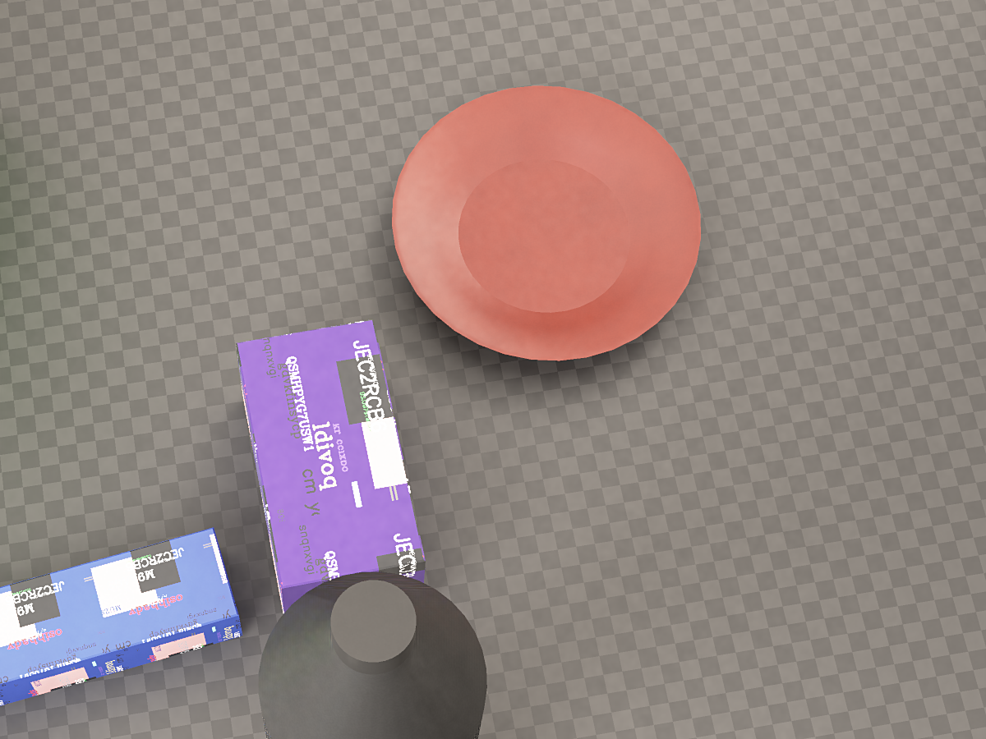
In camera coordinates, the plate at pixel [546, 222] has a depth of 1.151 meters.
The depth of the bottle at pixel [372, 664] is 0.733 meters.
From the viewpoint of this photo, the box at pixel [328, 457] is 1.016 meters away.
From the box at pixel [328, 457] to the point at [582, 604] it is 0.156 meters.
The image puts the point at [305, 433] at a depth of 1.020 meters.
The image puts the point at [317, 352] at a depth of 1.038 meters.
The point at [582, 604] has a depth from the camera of 1.068 meters.
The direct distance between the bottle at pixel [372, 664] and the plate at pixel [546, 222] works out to 0.461 meters.
